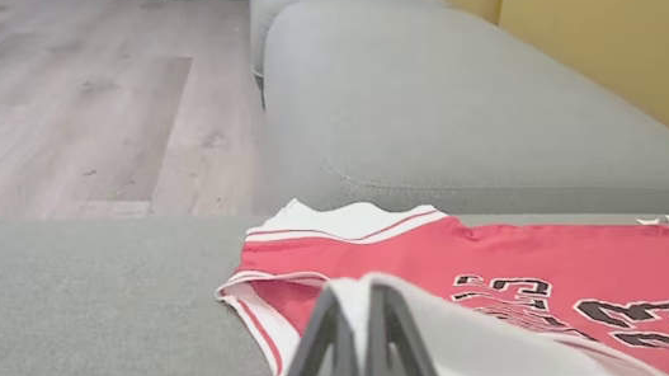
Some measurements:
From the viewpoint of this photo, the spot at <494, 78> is 97.2 centimetres away.
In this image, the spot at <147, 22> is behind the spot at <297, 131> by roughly 206.0 centimetres.
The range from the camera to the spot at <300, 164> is 77.8 centimetres.
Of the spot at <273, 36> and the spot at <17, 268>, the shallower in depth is the spot at <17, 268>.
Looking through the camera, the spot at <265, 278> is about 38.9 centimetres away.
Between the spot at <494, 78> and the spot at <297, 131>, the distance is 33.2 centimetres.
